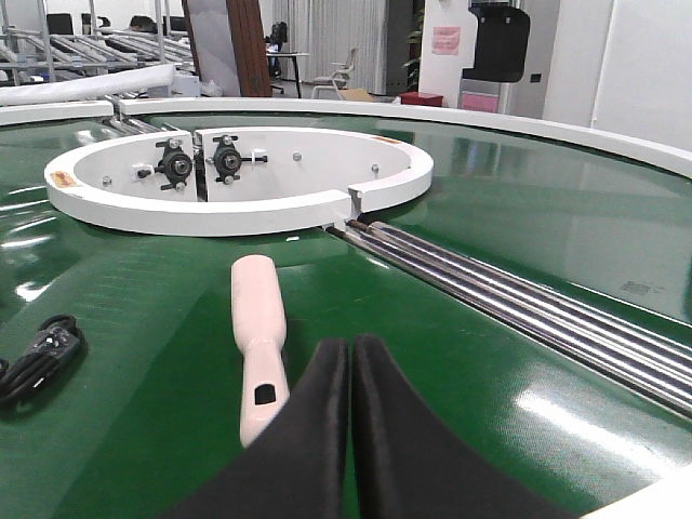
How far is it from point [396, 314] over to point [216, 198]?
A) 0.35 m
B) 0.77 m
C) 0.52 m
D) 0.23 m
B)
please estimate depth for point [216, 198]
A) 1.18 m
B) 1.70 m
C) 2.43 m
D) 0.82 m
A)
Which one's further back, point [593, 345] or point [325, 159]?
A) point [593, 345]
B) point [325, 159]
B)
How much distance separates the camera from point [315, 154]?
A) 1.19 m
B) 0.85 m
A)
